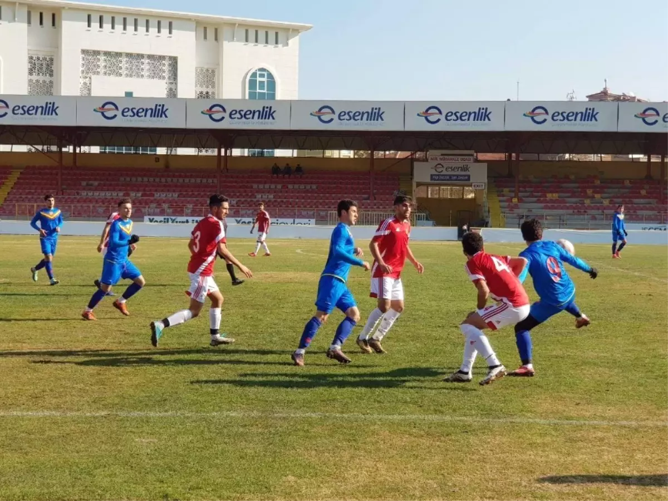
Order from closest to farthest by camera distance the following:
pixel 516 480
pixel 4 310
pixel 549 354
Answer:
pixel 516 480, pixel 549 354, pixel 4 310

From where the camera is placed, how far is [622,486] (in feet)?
17.0

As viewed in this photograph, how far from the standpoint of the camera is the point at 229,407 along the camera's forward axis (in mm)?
7105

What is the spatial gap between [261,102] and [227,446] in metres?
45.3

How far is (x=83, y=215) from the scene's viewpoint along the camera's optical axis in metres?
45.5

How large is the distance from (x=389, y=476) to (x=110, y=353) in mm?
5386

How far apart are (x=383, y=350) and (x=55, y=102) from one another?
44771 millimetres

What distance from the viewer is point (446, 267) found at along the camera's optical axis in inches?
935

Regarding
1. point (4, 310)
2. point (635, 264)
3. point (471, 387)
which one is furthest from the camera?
point (635, 264)

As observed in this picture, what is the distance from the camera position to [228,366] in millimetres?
8938

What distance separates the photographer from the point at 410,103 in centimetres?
4912

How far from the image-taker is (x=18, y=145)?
63000 mm

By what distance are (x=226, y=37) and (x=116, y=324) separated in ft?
226

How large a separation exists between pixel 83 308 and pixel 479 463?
32.5 ft

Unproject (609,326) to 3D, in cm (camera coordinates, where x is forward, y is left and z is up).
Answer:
(1214, -422, -116)

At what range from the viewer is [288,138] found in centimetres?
5725

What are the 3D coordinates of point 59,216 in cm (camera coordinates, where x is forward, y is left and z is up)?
(1814, 627, 77)

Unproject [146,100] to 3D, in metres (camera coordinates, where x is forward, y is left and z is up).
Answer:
(49.75, 11.78, 9.41)

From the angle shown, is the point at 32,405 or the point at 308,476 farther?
the point at 32,405

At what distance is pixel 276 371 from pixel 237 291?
26.9 ft

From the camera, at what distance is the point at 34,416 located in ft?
22.1

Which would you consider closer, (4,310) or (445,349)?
(445,349)

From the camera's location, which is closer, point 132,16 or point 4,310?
point 4,310
